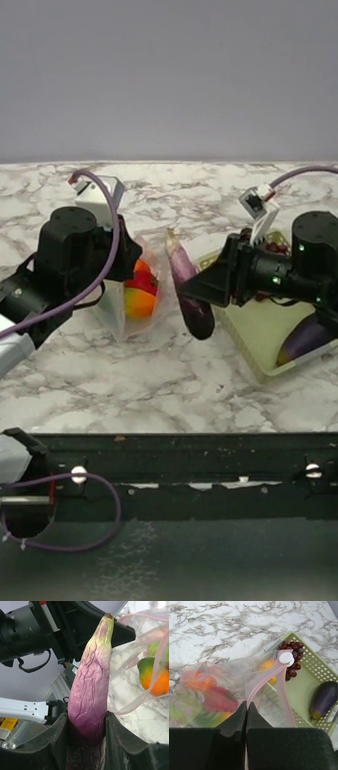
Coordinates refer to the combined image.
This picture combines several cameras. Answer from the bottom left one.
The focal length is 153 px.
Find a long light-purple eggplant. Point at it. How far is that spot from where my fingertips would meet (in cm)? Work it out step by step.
Where the fingertips would meet: at (90, 715), depth ≈ 14.9 cm
Long light-purple eggplant: at (89, 687), depth ≈ 12.0 cm
Forward = object depth − fingertip depth = 12.0 − 14.9 = -2.9 cm
Right of the fingertips ≈ 0.0 cm
Down from the fingertips ≈ -2.6 cm
Straight-line distance = √(forward² + right² + down²) = √((-2.9)² + 0.0² + (-2.6)²) = 3.9 cm
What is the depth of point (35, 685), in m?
0.756
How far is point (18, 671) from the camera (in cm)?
67.0
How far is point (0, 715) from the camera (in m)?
0.436
